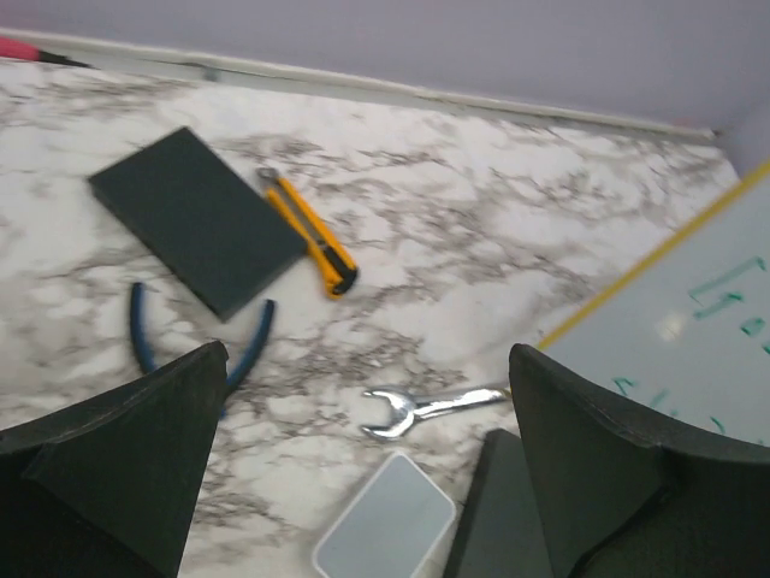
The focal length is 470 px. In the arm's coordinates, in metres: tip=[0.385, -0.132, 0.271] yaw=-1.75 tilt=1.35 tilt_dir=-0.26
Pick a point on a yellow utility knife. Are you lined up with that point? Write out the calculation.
Yellow utility knife: pixel (338, 267)
Spot straight below the gripper: (275, 457)
Offset right in the picture: about 0.038 m
Offset up in the picture: about 0.162 m
Picture right, in the arm's axes = (cos(yaw), sin(yaw)) = (cos(-1.75), sin(-1.75)) = (-0.178, -0.984)
Picture up, in the arm's axes = (-sin(yaw), cos(yaw)) = (0.984, -0.178)
Move = offset right * picture right + offset up * picture up = 0.038 * (-0.178, -0.984) + 0.162 * (0.984, -0.178) = (0.153, -0.066) m
New position = tip + move = (0.385, -0.132) + (0.153, -0.066) = (0.538, -0.198) m
Distance to move = sqrt(0.153^2 + (-0.066)^2) = 0.167 m
Lined up (within 0.02 m)? 0.167 >= 0.02, so no
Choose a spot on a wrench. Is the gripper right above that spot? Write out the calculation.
Wrench: pixel (410, 410)
Spot straight below the gripper: (275, 457)
Offset right in the picture: about 0.110 m
Offset up in the picture: about 0.043 m
Picture right, in the arm's axes = (cos(yaw), sin(yaw)) = (cos(-1.75), sin(-1.75)) = (-0.178, -0.984)
Picture up, in the arm's axes = (-sin(yaw), cos(yaw)) = (0.984, -0.178)
Move = offset right * picture right + offset up * picture up = 0.110 * (-0.178, -0.984) + 0.043 * (0.984, -0.178) = (0.023, -0.116) m
New position = tip + move = (0.385, -0.132) + (0.023, -0.116) = (0.408, -0.248) m
Distance to move = sqrt(0.023^2 + (-0.116)^2) = 0.118 m
Lined up (within 0.02 m)? 0.118 >= 0.02, so no
